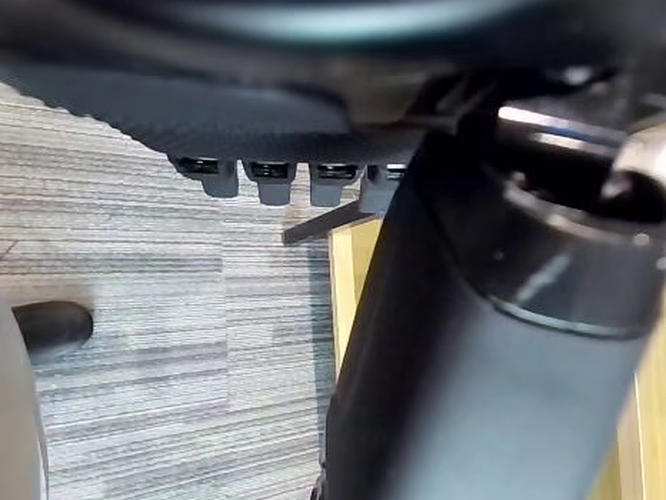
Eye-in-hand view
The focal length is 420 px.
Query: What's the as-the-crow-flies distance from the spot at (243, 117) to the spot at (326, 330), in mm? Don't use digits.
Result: six hundred fifty-two millimetres
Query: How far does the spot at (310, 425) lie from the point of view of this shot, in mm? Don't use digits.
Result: six hundred sixty-two millimetres
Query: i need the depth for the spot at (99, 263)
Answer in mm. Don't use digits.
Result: five hundred twenty-four millimetres
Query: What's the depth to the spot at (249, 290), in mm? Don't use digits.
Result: six hundred twenty-seven millimetres
